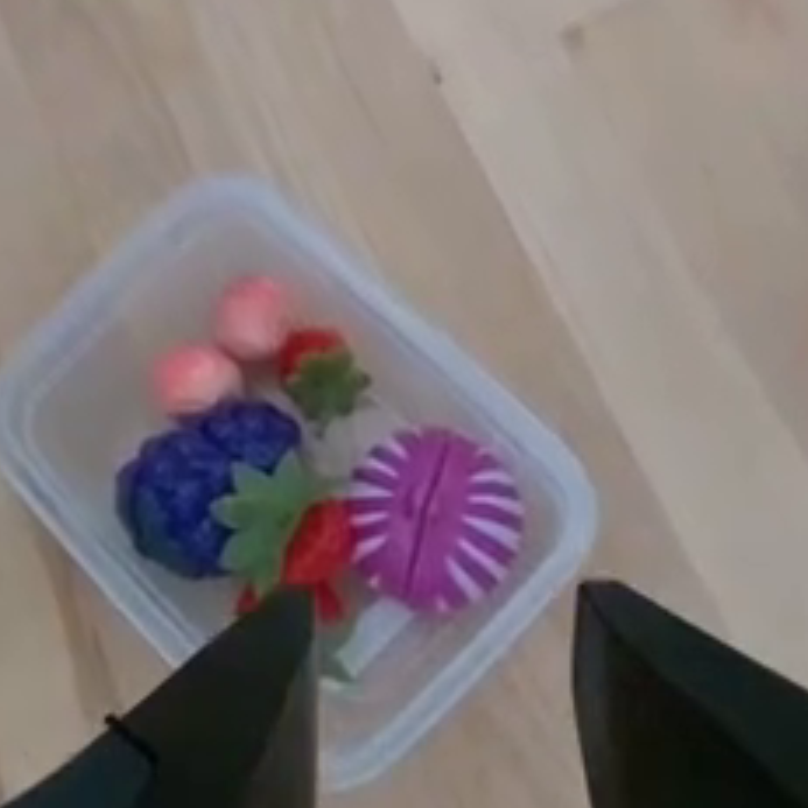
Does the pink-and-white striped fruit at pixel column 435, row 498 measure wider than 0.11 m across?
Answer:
No
